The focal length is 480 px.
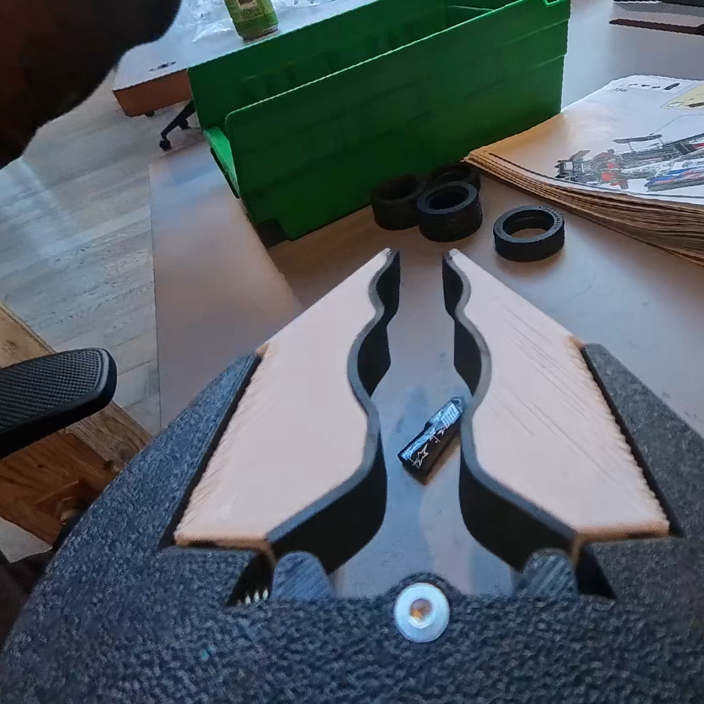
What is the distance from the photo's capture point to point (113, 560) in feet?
0.23

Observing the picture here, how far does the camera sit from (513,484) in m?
0.07

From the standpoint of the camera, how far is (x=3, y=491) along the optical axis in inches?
37.61

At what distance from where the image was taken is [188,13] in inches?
28.74

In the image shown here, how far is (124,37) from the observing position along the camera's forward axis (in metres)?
0.34

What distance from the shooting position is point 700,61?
1.249ft

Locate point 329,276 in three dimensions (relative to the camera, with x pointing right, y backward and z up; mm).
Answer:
(-10, -328, 53)

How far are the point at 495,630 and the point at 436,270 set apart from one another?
0.851 feet

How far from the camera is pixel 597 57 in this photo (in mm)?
457

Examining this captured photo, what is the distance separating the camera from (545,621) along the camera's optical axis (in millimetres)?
51

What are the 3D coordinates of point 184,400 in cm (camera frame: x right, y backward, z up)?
(-8.7, -28.8, -2.4)

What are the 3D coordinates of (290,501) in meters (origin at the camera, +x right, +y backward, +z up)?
(-0.007, -0.072, -0.020)

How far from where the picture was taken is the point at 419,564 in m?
0.18
